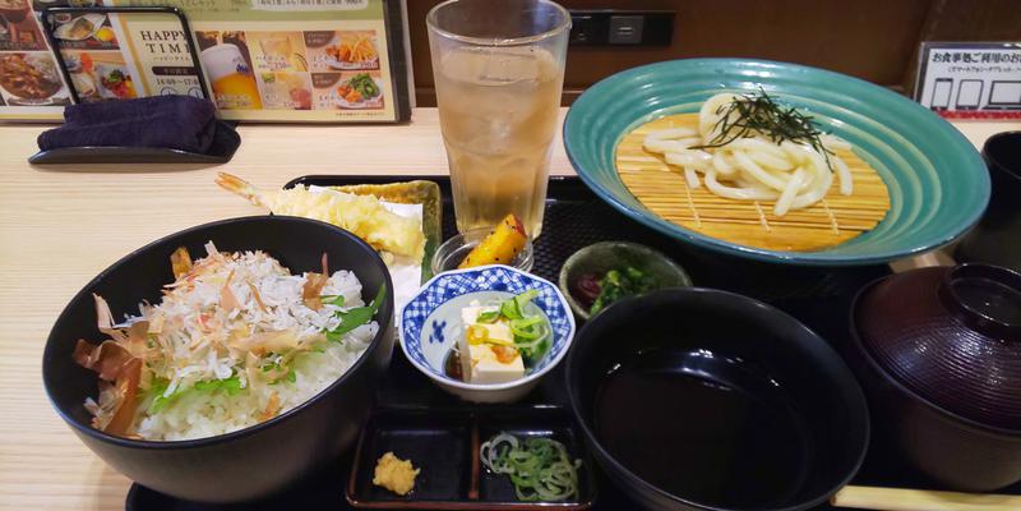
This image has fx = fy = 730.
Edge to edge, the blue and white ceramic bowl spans 9.4 centimeters.
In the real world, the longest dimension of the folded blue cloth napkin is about 12.9 centimeters.
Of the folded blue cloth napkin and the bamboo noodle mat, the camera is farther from the folded blue cloth napkin.
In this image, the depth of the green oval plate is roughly 50.9 centimeters.
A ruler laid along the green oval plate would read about 27.5 centimeters.
